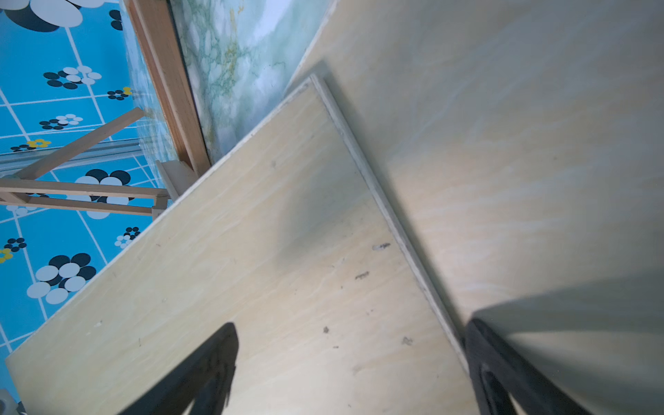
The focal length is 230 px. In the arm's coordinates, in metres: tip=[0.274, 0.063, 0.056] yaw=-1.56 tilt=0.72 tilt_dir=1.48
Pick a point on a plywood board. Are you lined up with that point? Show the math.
Plywood board: at (273, 251)
Going straight down, the gripper lands at: (376, 302)
Error right in the image: about -0.059 m
Error up in the image: about 0.010 m
Image right, in the arm's axes = (cos(yaw), sin(yaw)) = (cos(-1.56), sin(-1.56)) = (0.011, -1.000)
Image up, in the arm's axes = (-sin(yaw), cos(yaw)) = (1.000, 0.011)
Move = error right * image right + error up * image up = -0.059 * (0.011, -1.000) + 0.010 * (1.000, 0.011) = (0.009, 0.059) m
Target = tip + move = (0.274, 0.063) + (0.009, 0.059) = (0.283, 0.122) m
Distance to move = sqrt(0.009^2 + 0.059^2) = 0.060 m
Lined up (within 0.02 m)? 0.060 >= 0.02, so no
